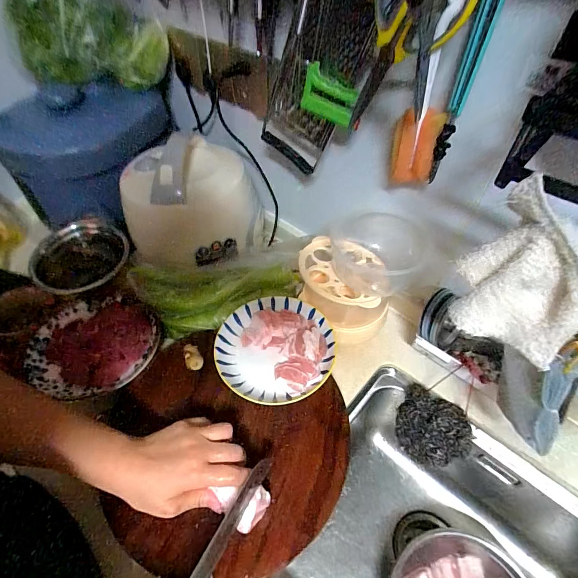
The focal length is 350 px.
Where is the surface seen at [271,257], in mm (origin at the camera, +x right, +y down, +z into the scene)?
(-30, -55, 604)

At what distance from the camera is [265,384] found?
49.4cm

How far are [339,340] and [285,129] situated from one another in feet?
1.126

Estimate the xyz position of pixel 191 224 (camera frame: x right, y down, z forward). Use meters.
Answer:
(-0.153, -0.102, 0.549)

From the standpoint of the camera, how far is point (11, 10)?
0.656 metres

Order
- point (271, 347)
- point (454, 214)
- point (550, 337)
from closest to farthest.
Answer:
point (550, 337) → point (454, 214) → point (271, 347)

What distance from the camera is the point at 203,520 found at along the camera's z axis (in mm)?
405

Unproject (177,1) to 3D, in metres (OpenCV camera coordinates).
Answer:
(-0.210, -0.539, 0.654)

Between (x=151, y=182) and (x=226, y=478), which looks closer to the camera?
(x=226, y=478)

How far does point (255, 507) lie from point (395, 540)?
0.362m

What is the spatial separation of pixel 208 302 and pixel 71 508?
297 mm

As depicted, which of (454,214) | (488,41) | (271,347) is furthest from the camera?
(271,347)

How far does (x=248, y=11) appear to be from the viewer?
458 millimetres

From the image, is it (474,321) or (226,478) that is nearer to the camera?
(474,321)

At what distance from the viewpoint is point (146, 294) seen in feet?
1.755

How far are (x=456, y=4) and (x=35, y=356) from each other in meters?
0.673

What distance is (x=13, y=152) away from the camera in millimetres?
598

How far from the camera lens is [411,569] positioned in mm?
523

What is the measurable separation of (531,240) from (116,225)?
2.172 ft

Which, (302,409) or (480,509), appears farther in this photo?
(480,509)

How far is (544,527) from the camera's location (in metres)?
0.535

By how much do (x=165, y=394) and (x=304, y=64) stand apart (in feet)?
1.572

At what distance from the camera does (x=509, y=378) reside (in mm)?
400
